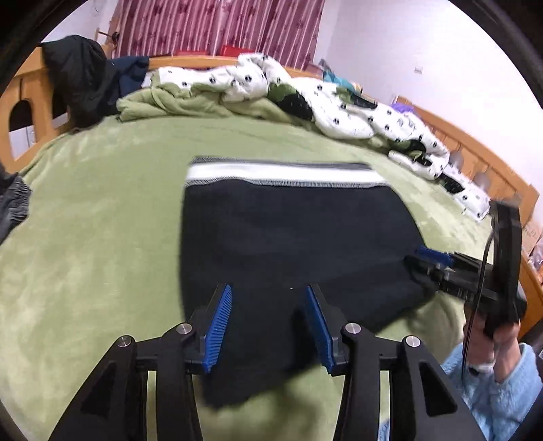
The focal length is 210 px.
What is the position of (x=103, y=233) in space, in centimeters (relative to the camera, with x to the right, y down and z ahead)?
(-20.0, -0.4, 19.8)

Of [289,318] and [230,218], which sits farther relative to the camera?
[230,218]

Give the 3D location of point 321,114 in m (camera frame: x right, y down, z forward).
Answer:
(0.205, -0.462, 0.678)

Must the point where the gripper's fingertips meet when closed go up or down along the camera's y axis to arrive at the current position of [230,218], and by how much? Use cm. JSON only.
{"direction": "up", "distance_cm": 5.2}

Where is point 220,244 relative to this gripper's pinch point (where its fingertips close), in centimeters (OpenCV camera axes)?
(-4.3, -2.7, 5.8)

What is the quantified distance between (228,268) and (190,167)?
0.172 metres

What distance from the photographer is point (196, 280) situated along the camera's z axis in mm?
162

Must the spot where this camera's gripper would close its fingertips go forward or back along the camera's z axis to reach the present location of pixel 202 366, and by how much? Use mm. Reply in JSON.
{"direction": "back", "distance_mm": 69}

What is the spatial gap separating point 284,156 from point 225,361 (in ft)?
1.424

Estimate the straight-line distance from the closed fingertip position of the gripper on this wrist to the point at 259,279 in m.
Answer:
0.040

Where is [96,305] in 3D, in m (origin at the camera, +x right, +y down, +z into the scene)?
(-0.157, 0.063, 0.136)

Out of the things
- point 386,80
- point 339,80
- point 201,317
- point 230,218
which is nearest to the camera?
point 201,317

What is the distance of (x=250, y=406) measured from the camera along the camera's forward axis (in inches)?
4.46

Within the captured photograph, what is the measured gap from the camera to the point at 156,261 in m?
0.190

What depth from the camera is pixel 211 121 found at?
1.951ft

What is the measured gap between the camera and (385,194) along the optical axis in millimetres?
288

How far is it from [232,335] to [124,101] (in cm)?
86.1

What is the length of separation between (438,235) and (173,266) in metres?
0.516

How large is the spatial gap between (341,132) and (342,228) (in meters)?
0.632

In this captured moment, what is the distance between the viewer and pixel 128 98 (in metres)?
0.530

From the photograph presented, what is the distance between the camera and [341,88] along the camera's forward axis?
71.9cm

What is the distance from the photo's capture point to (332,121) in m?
0.676

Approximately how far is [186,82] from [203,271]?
2.467ft

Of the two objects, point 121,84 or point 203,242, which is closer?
point 203,242

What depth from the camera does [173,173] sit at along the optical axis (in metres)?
0.318

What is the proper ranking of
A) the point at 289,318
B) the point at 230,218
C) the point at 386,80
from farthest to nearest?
the point at 386,80, the point at 230,218, the point at 289,318

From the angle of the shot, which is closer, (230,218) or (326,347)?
(326,347)
